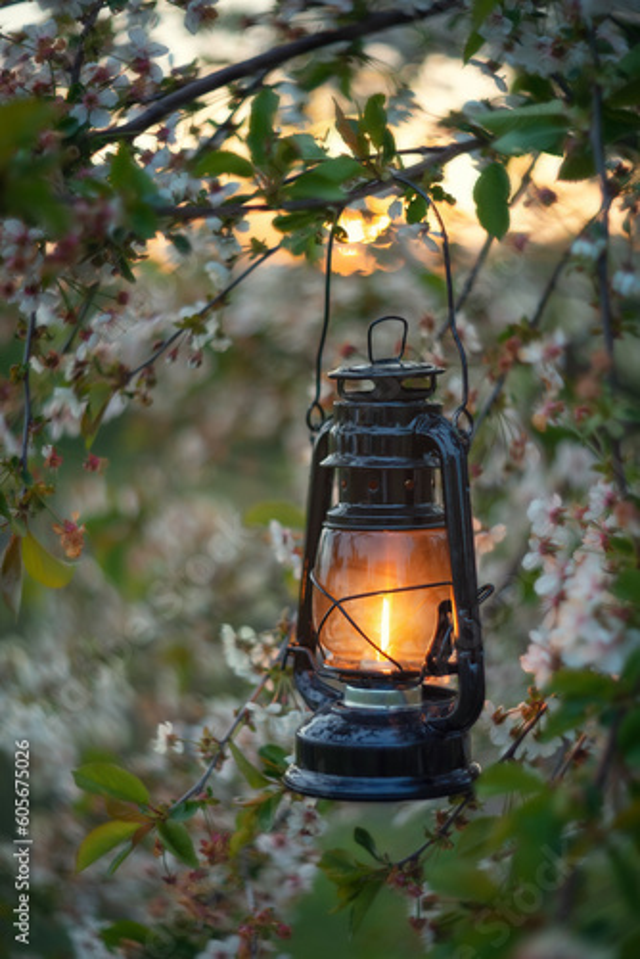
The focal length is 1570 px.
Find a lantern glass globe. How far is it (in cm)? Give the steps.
Pixel: (380, 597)
Edges: (349, 670), (409, 530)
Span in pixels = √((409 − 349)² + (670 − 530)²) = 152 px
Actual span ≈ 7.9 cm
Depth = focal length × actual span ÷ span in pixels = 1570 × 7.9 ÷ 152 = 81.6 cm
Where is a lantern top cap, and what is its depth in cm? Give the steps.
Pixel: (388, 361)
Edges: (328, 374), (439, 367)
Span in pixels = √((439 − 328)² + (374 − 367)²) = 111 px
Actual span ≈ 5.8 cm
Depth = focal length × actual span ÷ span in pixels = 1570 × 5.8 ÷ 111 = 82.0 cm
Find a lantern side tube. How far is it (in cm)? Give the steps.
Pixel: (458, 568)
Edges: (443, 419), (470, 725)
Span in pixels = √((470 − 443)² + (725 − 419)²) = 307 px
Actual span ≈ 15.4 cm
Depth = focal length × actual span ÷ span in pixels = 1570 × 15.4 ÷ 307 = 78.8 cm
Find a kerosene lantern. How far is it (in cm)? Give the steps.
Pixel: (389, 593)
Edges: (386, 796), (393, 317)
Span in pixels = √((393 − 386)² + (796 − 317)²) = 479 px
Actual span ≈ 24.9 cm
Depth = focal length × actual span ÷ span in pixels = 1570 × 24.9 ÷ 479 = 81.6 cm
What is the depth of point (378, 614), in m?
0.82
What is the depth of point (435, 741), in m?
0.80
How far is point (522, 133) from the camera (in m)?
0.76
